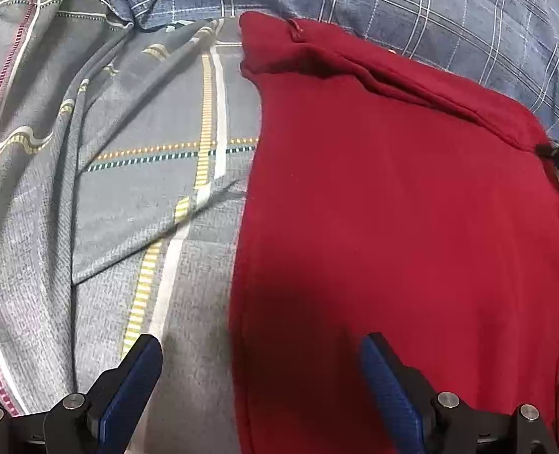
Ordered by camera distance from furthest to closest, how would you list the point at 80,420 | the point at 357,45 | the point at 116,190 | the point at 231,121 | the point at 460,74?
the point at 460,74 → the point at 357,45 → the point at 231,121 → the point at 116,190 → the point at 80,420

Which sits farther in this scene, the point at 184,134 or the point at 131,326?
the point at 184,134

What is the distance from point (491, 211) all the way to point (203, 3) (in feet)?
1.527

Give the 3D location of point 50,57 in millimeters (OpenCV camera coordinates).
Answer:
(-223, -177, 216)

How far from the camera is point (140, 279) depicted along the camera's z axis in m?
0.144

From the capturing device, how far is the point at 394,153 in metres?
0.221

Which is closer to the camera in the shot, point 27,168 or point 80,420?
point 80,420

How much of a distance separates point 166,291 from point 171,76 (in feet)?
0.689

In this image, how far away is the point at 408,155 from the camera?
22.4cm

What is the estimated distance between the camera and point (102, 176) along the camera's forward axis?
0.586 feet

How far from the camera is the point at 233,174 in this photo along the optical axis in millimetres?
187

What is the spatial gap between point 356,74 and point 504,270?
0.213 metres

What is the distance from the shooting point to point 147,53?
0.268 metres

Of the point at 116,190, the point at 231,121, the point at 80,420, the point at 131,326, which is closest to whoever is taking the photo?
the point at 80,420

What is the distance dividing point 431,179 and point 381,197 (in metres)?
0.054

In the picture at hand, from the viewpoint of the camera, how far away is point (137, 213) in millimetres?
163

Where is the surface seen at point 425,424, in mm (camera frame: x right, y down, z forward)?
(39, 49, 62)

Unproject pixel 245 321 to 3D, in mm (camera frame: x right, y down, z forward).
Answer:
(-15, 42, 134)

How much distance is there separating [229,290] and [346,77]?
9.05 inches

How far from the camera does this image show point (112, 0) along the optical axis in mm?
316

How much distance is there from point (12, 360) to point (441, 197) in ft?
0.930

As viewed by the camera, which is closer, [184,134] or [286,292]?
[286,292]

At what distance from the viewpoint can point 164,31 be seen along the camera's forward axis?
1.100 ft
